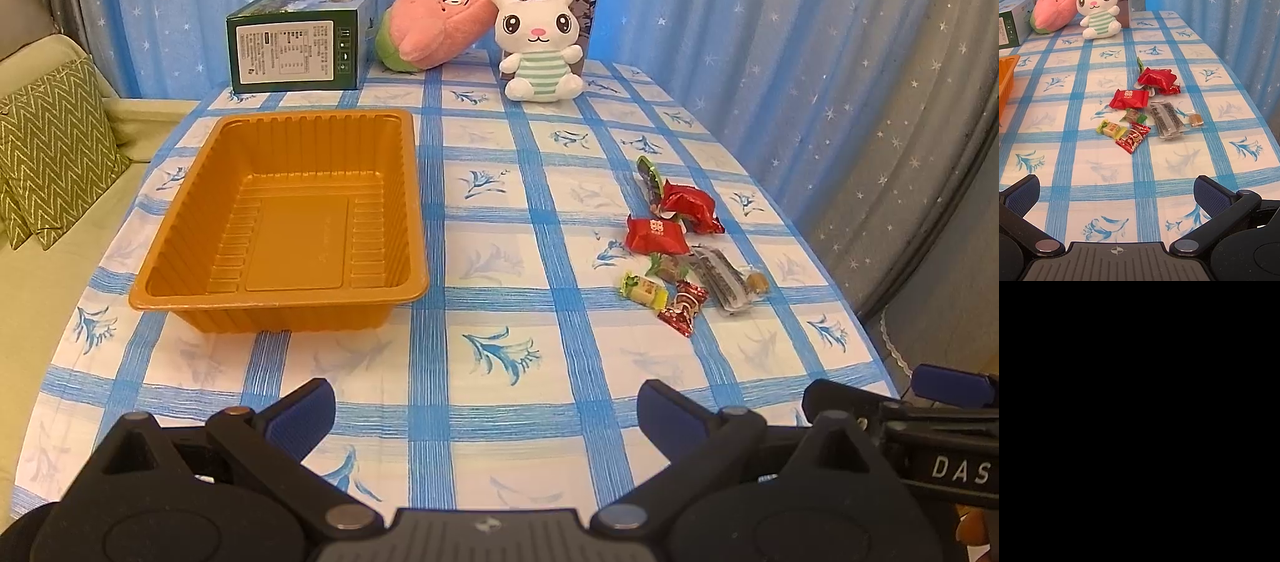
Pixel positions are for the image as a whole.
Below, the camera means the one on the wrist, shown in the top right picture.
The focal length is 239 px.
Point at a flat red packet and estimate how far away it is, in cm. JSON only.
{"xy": [1129, 99], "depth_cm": 42.6}
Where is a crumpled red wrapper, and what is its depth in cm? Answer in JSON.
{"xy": [1156, 80], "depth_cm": 44.7}
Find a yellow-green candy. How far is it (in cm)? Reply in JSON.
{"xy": [1111, 128], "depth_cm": 39.2}
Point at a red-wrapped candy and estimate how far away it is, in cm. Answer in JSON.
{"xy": [1133, 137], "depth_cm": 37.3}
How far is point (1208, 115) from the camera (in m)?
0.413
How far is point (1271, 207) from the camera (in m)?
0.073
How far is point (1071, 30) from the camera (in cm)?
76.0
